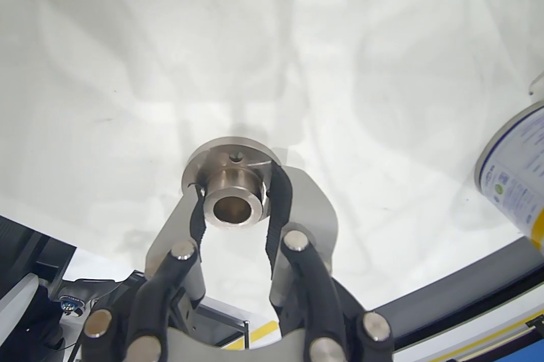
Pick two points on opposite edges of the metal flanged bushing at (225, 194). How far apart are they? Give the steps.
Actual size ≈ 4.7 cm
Edges: (218, 226), (238, 137)
Size in pixels = √((238 - 218)² + (226 - 137)²) = 91 px
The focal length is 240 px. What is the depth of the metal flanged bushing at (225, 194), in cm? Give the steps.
Depth = focal length · actual size / size in pixels = 240 · 4.7 / 91 = 12.4 cm
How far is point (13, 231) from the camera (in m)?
0.48
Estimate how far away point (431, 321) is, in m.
0.67
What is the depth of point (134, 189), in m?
0.14
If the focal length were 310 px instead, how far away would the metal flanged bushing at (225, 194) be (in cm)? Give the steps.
Depth = focal length · actual size / size in pixels = 310 · 4.7 / 91 = 16.0 cm
